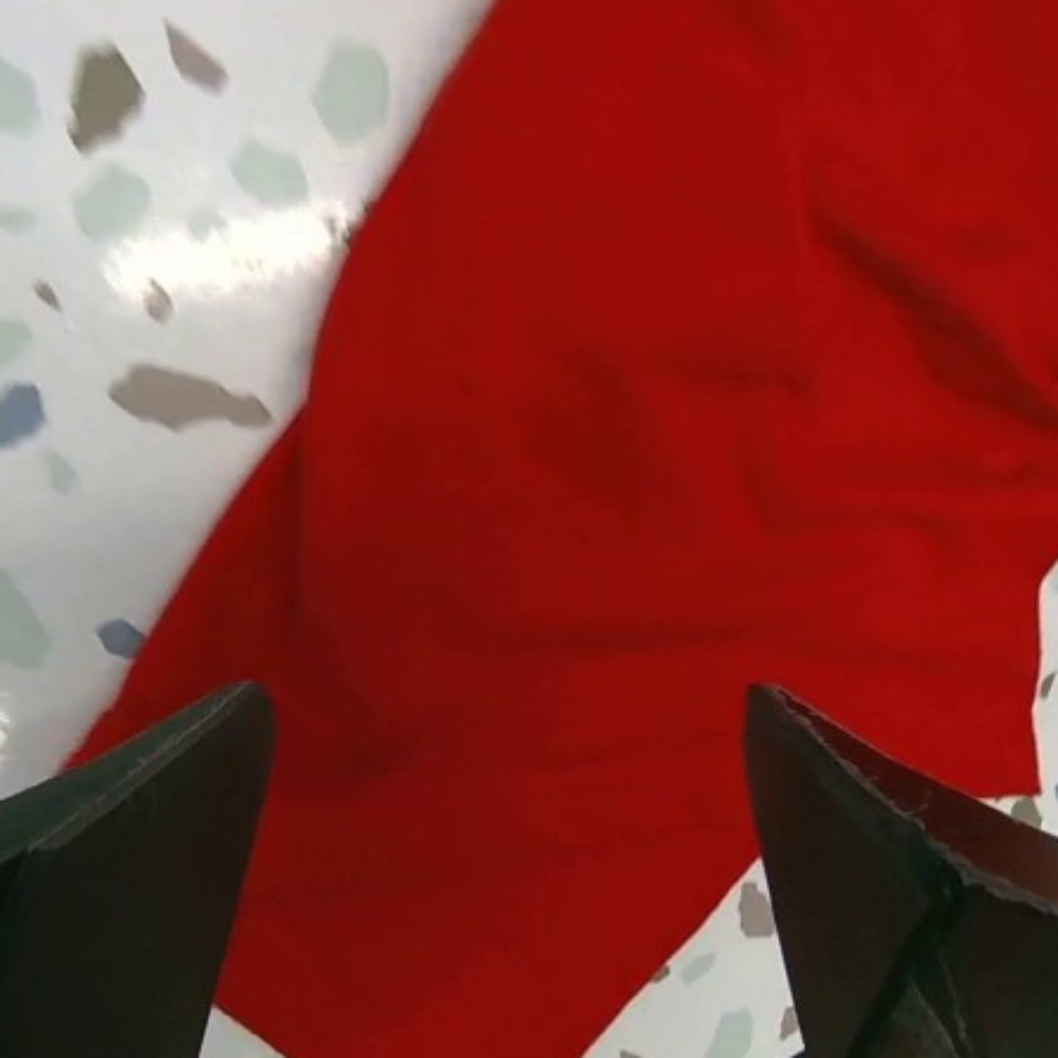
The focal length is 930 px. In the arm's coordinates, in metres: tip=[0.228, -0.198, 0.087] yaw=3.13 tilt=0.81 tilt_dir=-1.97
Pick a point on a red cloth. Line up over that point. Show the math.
Red cloth: pixel (689, 413)
Where the gripper would land: (400, 624)
Offset right in the image ≈ 0.076 m
Offset up in the image ≈ 0.050 m
Image right, in the arm's axes = (cos(yaw), sin(yaw)) = (cos(3.13), sin(3.13)) = (-1.000, 0.012)
Image up, in the arm's axes = (-sin(yaw), cos(yaw)) = (-0.012, -1.000)
Move = offset right × image right + offset up × image up = 0.076 × (-1.000, 0.012) + 0.050 × (-0.012, -1.000) = (-0.077, -0.049) m
New position = tip + move = (0.228, -0.198) + (-0.077, -0.049) = (0.151, -0.247) m
Length of the move = √((-0.077)² + (-0.049)²) = 0.091 m
Already lined up (within 0.02 m)? 0.091 ≥ 0.02, so no
